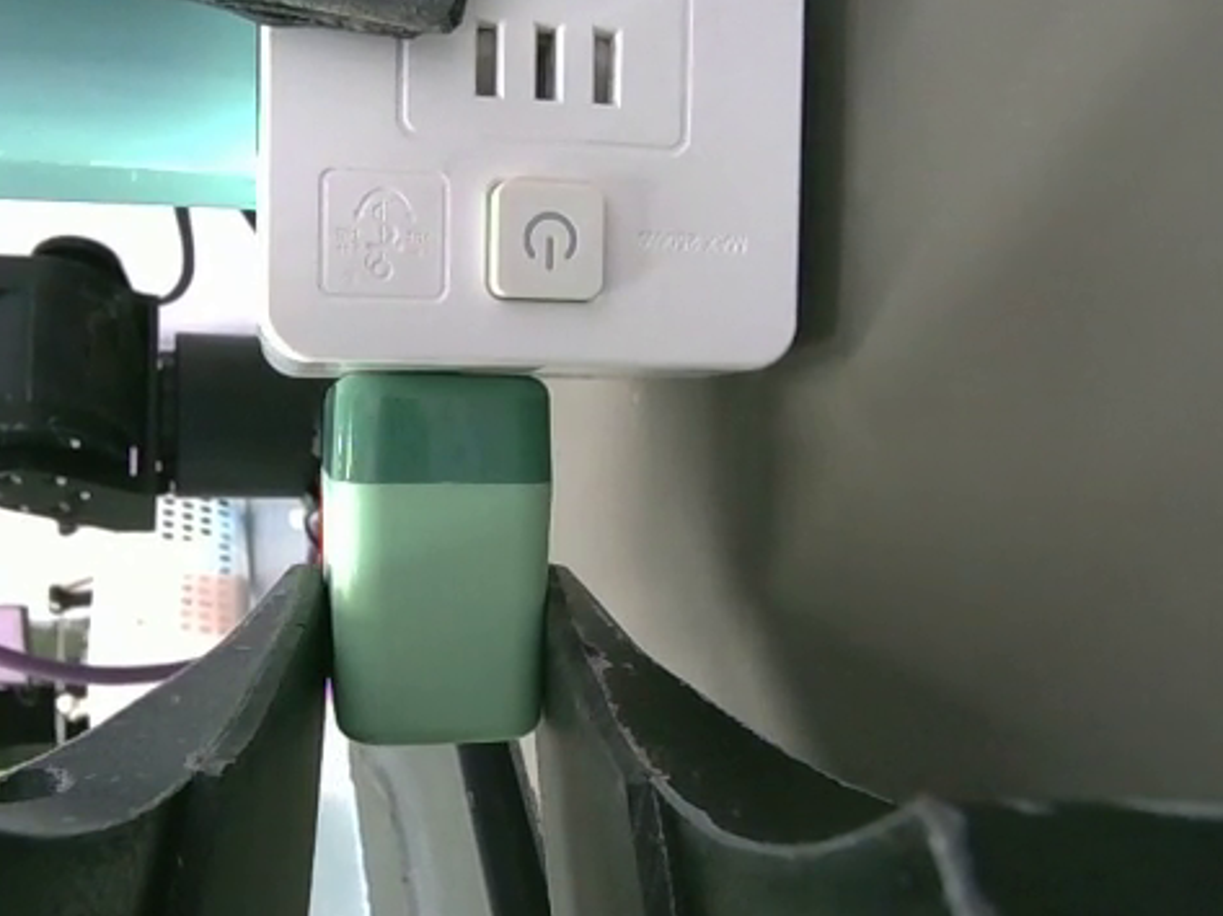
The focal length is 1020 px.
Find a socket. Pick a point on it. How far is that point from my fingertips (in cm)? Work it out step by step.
Where the fingertips would meet: at (437, 586), depth ≈ 14.9 cm
Socket: at (552, 187), depth ≈ 10.8 cm
Forward = object depth − fingertip depth = 10.8 − 14.9 = -4.1 cm
Right of the fingertips ≈ 1.3 cm
Down from the fingertips ≈ -4.8 cm
Straight-line distance = √(forward² + right² + down²) = √((-4.1)² + 1.3² + (-4.8)²) = 6.4 cm
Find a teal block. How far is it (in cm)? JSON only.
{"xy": [16, 84], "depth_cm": 11.0}
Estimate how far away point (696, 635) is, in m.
0.147
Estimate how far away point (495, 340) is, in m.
0.111
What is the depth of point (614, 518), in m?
0.174
